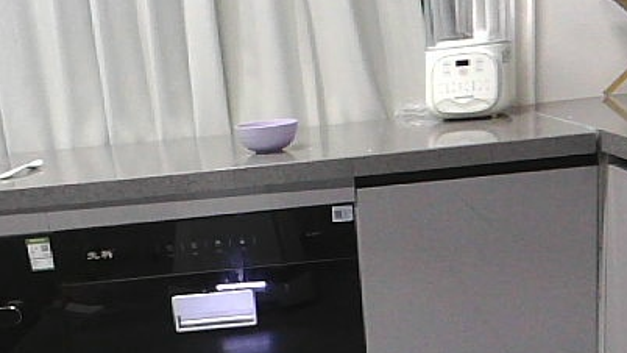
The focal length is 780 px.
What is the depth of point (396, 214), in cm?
142.2
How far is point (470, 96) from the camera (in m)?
1.710
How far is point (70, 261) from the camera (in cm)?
144.7
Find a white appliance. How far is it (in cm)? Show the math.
Location: (465, 85)
Edges: (426, 36), (512, 34)
Size in pixels = sqrt((512 - 426)**2 + (36 - 34)**2) = 86 px
True size ~ 18.9 cm
Depth = focal length * true size / size in pixels = 780 * 18.9 / 86 = 171.4 cm
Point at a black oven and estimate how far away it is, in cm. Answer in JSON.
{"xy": [212, 320], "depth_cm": 149.3}
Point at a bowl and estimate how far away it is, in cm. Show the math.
Location: (265, 136)
Edges: (237, 135), (295, 135)
Size in pixels = 295 - 237 = 58 px
True size ~ 11.9 cm
Depth = focal length * true size / size in pixels = 780 * 11.9 / 58 = 160.0 cm
